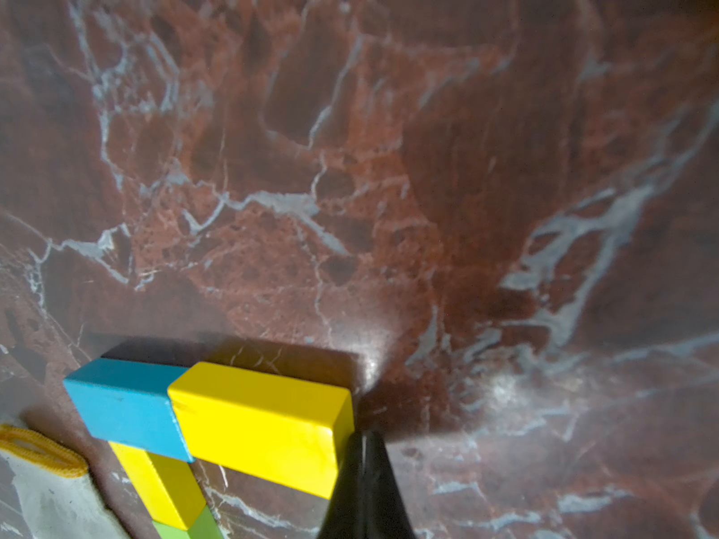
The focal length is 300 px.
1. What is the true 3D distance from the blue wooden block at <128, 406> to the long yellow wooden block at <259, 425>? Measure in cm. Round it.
6
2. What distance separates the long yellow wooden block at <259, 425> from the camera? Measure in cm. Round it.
9
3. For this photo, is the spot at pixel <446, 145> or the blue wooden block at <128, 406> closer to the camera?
spot at pixel <446, 145>
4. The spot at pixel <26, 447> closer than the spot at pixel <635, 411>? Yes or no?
no
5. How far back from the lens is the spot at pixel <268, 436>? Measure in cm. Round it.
9
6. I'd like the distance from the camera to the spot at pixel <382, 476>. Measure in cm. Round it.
7
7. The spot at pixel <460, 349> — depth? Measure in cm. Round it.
8
